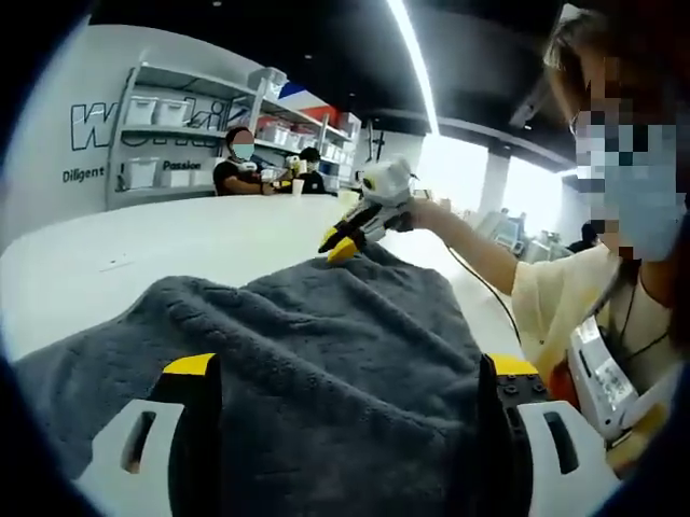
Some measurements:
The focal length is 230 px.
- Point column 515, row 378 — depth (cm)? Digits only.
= 7.0
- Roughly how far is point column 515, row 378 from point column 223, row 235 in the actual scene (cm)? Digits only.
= 52.4
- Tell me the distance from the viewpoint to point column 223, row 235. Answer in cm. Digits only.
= 44.7
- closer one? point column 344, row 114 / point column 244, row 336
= point column 244, row 336
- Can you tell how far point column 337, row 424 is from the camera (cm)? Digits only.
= 12.0
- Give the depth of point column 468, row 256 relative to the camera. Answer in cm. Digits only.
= 40.2
